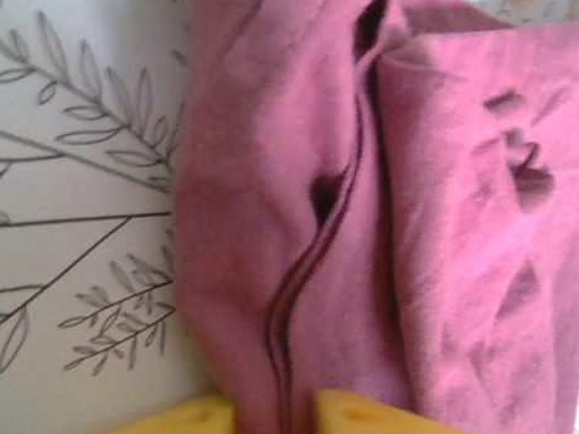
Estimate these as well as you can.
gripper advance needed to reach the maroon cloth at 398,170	2.0 centimeters
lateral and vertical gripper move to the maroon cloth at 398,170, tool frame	2.3 centimeters to the right, 4.2 centimeters up
